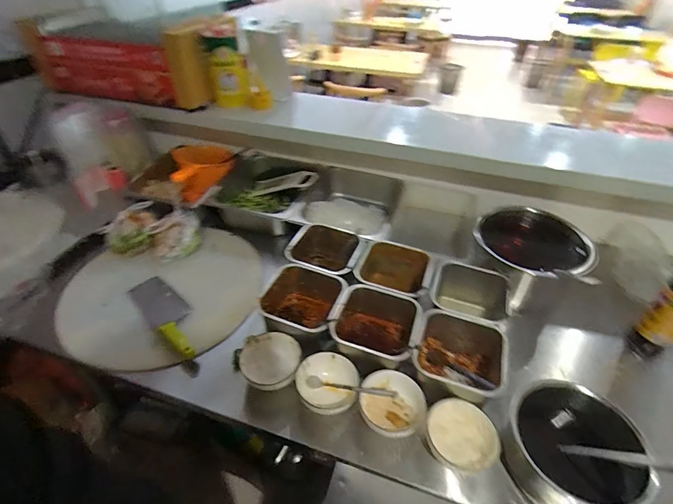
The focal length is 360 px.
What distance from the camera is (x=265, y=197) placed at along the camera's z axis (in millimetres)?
1194

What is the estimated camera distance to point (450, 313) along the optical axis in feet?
2.465

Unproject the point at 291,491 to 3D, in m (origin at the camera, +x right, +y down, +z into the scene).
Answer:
(-0.131, 0.692, 1.054)

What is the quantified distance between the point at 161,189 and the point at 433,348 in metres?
0.946

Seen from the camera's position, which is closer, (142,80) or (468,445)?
(468,445)

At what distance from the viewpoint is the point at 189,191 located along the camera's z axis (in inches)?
46.15

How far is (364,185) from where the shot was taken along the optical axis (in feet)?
4.007

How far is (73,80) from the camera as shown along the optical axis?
120.9 centimetres

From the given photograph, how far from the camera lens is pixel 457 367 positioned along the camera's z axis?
2.485ft

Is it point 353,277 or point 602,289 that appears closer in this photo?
point 353,277

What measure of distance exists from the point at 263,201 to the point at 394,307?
613 mm

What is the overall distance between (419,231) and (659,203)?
61.7cm

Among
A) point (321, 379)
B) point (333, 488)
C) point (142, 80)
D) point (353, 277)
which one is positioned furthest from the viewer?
point (142, 80)

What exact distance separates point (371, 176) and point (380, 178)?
3.0 centimetres

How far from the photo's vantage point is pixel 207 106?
46.20 inches

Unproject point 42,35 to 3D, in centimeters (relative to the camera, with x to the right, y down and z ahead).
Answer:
(-90.6, -66.8, 112.2)

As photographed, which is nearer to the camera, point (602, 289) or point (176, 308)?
point (176, 308)

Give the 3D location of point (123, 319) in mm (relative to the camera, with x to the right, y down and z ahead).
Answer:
(-503, 160, 862)

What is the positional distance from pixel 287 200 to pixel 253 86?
43.3 centimetres

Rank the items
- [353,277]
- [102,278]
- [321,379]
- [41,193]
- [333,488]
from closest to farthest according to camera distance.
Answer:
[333,488]
[321,379]
[353,277]
[102,278]
[41,193]

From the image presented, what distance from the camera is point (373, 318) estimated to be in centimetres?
81.5

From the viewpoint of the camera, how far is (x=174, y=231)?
0.968m

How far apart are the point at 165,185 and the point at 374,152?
2.164 ft
